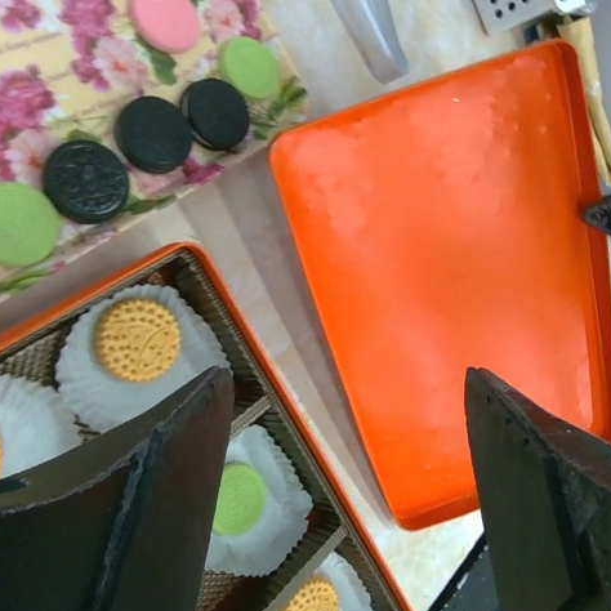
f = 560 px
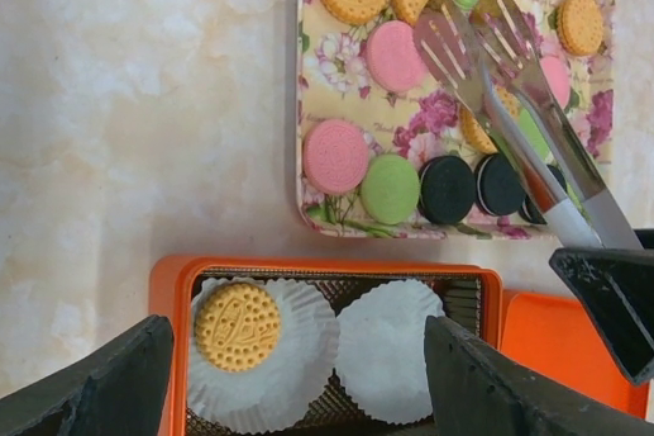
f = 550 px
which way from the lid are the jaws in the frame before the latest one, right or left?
Left

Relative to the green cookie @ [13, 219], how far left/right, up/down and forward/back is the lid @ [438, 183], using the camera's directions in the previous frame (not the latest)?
Right: 9.2 inches, up: 1.3 inches and forward: 2.7 inches

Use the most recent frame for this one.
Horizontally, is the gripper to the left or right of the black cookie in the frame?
Left

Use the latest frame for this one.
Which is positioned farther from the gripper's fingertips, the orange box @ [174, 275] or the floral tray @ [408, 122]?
The floral tray

